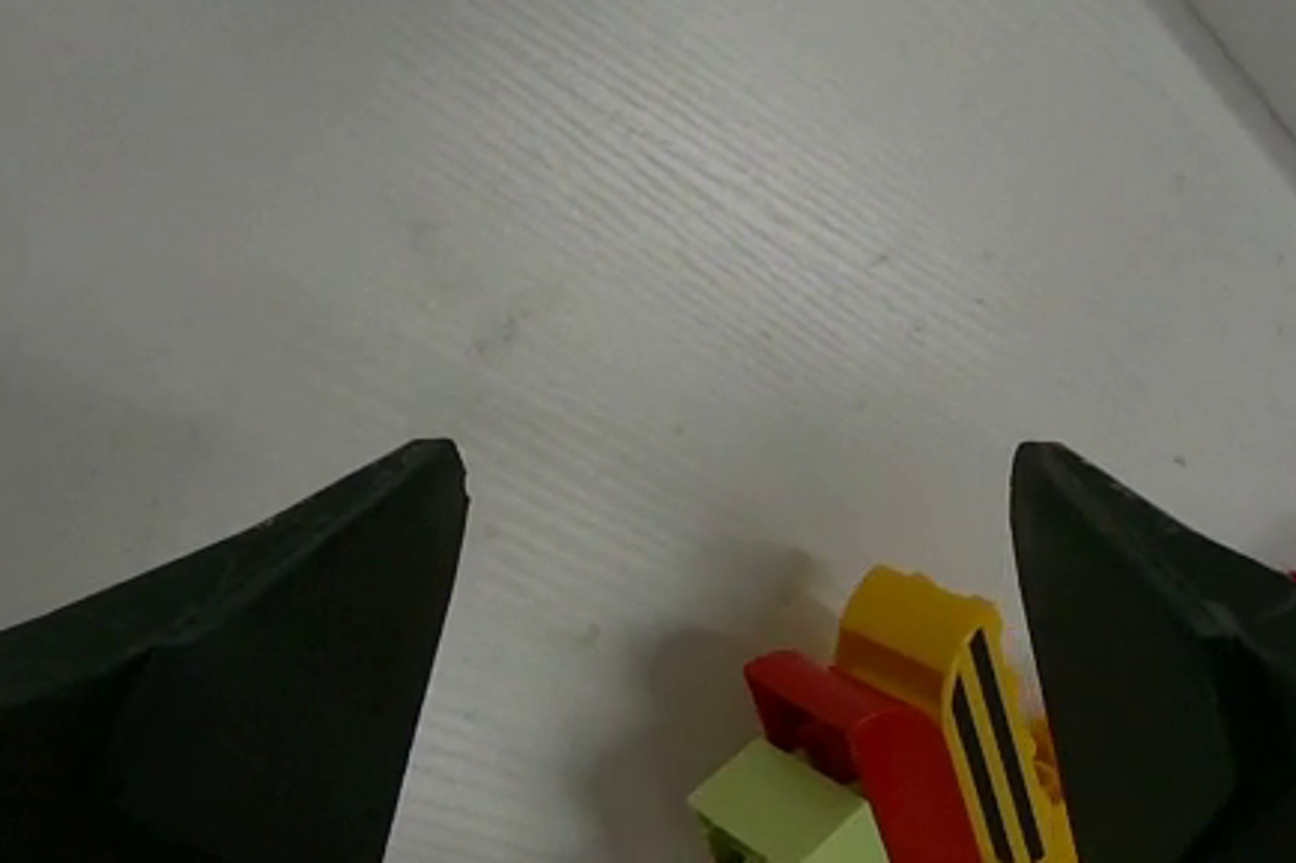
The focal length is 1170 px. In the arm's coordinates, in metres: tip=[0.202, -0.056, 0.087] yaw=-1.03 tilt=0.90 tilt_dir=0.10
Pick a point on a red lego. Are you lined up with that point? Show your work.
Red lego: at (867, 739)
Where the gripper would land, going straight down: (558, 384)
Error right in the picture ≈ 0.036 m
Error up in the picture ≈ -0.058 m
Picture right, in the arm's axes = (cos(yaw), sin(yaw)) = (cos(-1.03), sin(-1.03)) = (0.515, -0.857)
Picture up, in the arm's axes = (-sin(yaw), cos(yaw)) = (0.857, 0.515)
Move = error right × picture right + error up × picture up = 0.036 × (0.515, -0.857) + (-0.058) × (0.857, 0.515) = (-0.031, -0.061) m
New position = tip + move = (0.202, -0.056) + (-0.031, -0.061) = (0.171, -0.117) m
Length of the move = √((-0.031)² + (-0.061)²) = 0.068 m
Lined up (within 0.02 m)? 0.068 ≥ 0.02, so no
